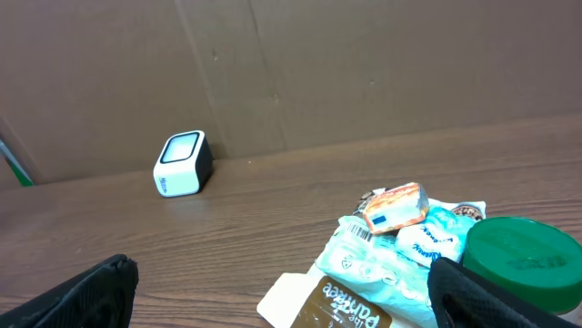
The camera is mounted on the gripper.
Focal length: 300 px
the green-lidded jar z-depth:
193 mm.
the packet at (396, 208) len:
57 mm.
